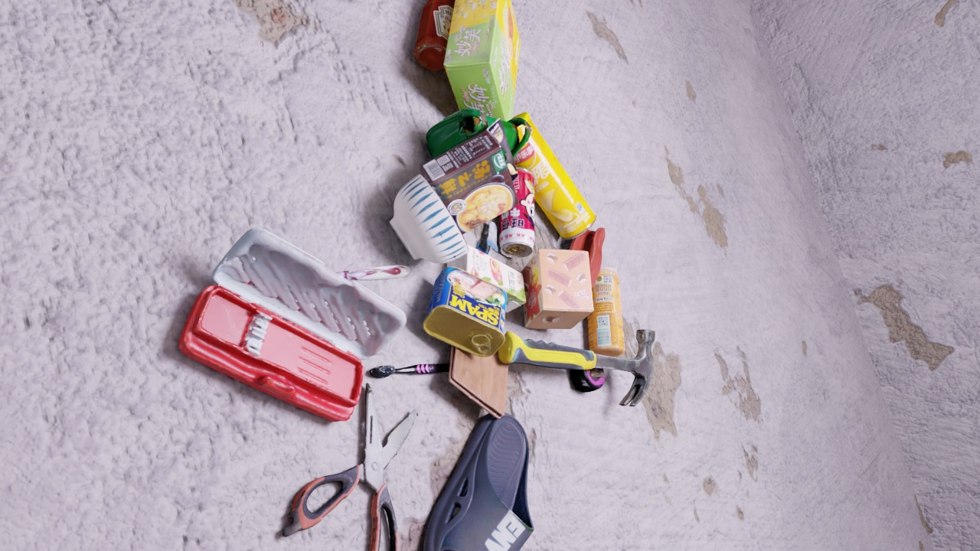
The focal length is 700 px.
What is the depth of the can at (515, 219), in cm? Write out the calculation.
Opposite edges: (517, 168), (517, 257)
Actual size parallel to the image plane ≈ 13.7 cm
Apparent size = 257 - 168 = 89 px
Distance from the camera = focal length * actual size / apparent size = 700 * 13.7 / 89 = 107.8 cm
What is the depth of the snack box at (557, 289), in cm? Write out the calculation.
Opposite edges: (557, 249), (557, 328)
Actual size parallel to the image plane ≈ 11.7 cm
Apparent size = 328 - 249 = 79 px
Distance from the camera = focal length * actual size / apparent size = 700 * 11.7 / 79 = 103.7 cm
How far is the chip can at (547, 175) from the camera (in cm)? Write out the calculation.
Opposite edges: (510, 120), (583, 232)
Actual size parallel to the image plane ≈ 21.8 cm
Apparent size = sqrt((583 - 510)^2 + (232 - 120)^2) = 134 px
Distance from the camera = focal length * actual size / apparent size = 700 * 21.8 / 134 = 113.9 cm
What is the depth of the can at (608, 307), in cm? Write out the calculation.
Opposite edges: (602, 268), (609, 355)
Actual size parallel to the image plane ≈ 14.7 cm
Apparent size = sqrt((609 - 602)^2 + (355 - 268)^2) = 87 px
Distance from the camera = focal length * actual size / apparent size = 700 * 14.7 / 87 = 118.3 cm
